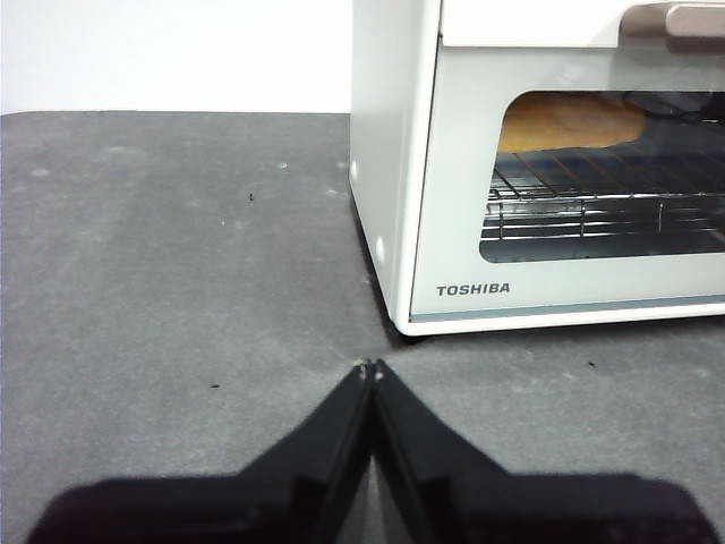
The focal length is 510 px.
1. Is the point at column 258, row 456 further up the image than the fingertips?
no
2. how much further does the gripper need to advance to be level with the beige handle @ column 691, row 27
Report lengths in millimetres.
98 millimetres
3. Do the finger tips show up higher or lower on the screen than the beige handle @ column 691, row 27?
lower
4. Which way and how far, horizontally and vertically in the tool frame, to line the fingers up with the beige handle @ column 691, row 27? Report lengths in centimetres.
11.4 centimetres to the right, 8.9 centimetres up
